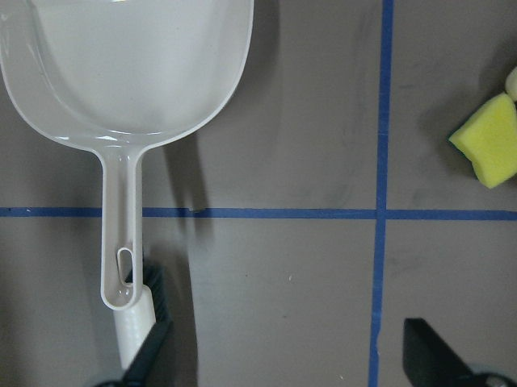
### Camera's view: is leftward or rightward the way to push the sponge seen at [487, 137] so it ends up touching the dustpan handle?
leftward

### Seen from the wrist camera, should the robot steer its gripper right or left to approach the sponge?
right

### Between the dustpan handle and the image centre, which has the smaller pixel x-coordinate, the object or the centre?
the object

